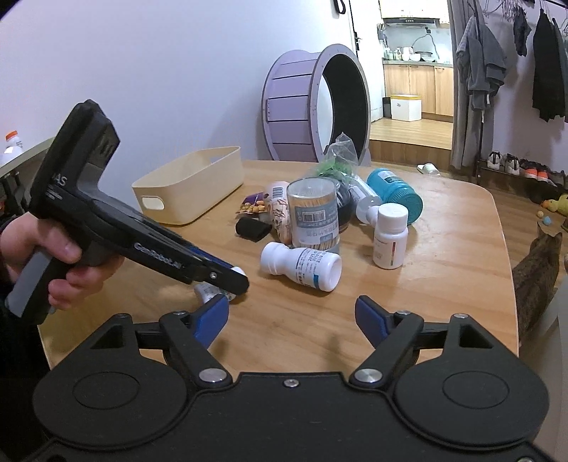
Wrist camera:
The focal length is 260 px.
Depth estimate for point x=283, y=262, please. No need to be exact.
Answer: 10 inches
Estimate, in the real 3D scene, the distance from the cream plastic basket seen at x=192, y=183 to the teal canister seen at x=394, y=194. No need to be exact.
Answer: 11 inches
Is it the case that the teal canister seen at x=394, y=194 lies farther from the camera than the cream plastic basket seen at x=192, y=183?
Answer: No
Is it the case that point x=349, y=35 is closer to the camera than point x=121, y=247?
Answer: No
Compute the depth of point x=173, y=151 in camera coordinates. No need to be exact.
Answer: 39 inches
Compute the norm of the vector from point x=415, y=132 to point x=121, y=247. No need to be exact.
Answer: 105 inches
